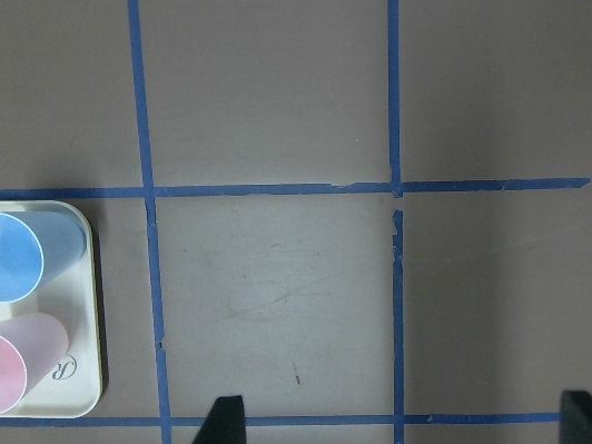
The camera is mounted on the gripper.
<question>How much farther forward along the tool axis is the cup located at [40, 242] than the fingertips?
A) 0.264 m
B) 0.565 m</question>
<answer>A) 0.264 m</answer>
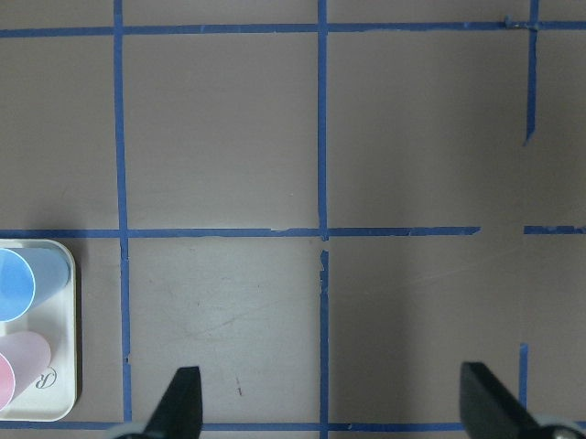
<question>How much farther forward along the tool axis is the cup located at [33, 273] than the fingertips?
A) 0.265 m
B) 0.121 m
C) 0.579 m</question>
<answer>A) 0.265 m</answer>
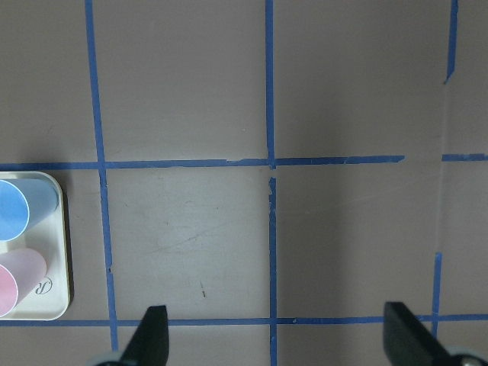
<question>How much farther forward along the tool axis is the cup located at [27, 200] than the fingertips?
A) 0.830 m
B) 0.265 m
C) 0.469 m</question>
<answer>B) 0.265 m</answer>
